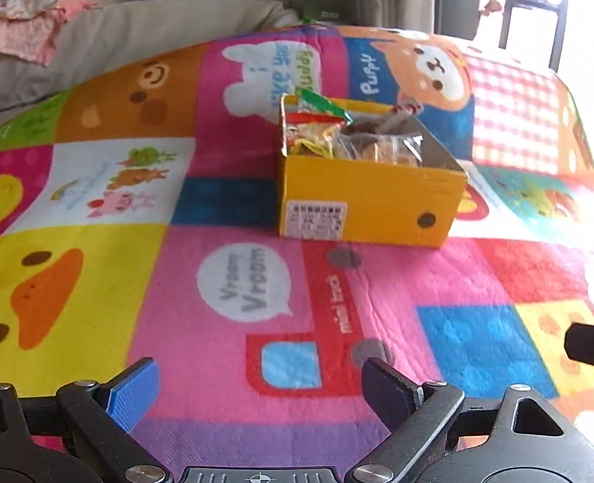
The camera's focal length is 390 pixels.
If I'm looking through this camera, how far away is the green wrapper at column 322, row 104? Use a full sentence.
Answer: The range from the camera to the green wrapper at column 322, row 104 is 428mm.
Of the two, the spot at pixel column 197, row 346 and the long grey cushion at column 134, row 47, which one is farther back? Use a full sentence.
Answer: Comparing the long grey cushion at column 134, row 47 and the spot at pixel column 197, row 346, the more distant object is the long grey cushion at column 134, row 47.
Between the spot at pixel column 153, row 165 and the long grey cushion at column 134, row 47, how far is it? Use a full sentence.
Answer: As the crow flies, the long grey cushion at column 134, row 47 to the spot at pixel column 153, row 165 is 729mm.
Along the optical axis, what's the offset from the spot at pixel column 151, row 181 to the spot at pixel column 420, row 45? Use a full sentence.
Answer: The depth offset of the spot at pixel column 420, row 45 relative to the spot at pixel column 151, row 181 is 115mm.
distance the green wrapper at column 322, row 104 and the spot at pixel column 306, row 454
Use a full sentence.
Answer: In the real scene, the green wrapper at column 322, row 104 and the spot at pixel column 306, row 454 are separated by 367mm, point to point.
Distance of the spot at pixel column 144, row 302 from the lens? Use a full sentence.
Answer: The estimated depth of the spot at pixel column 144, row 302 from the camera is 252mm.
As seen in the photo, which lies farther from the camera: the spot at pixel column 153, row 165 or the spot at pixel column 306, row 454? Use a full sentence.
Answer: Looking at the spot at pixel column 153, row 165 and the spot at pixel column 306, row 454, the one further back is the spot at pixel column 153, row 165.
Camera distance of the spot at pixel column 266, row 180? Use a full sentence.
Answer: The camera is separated from the spot at pixel column 266, row 180 by 417mm.
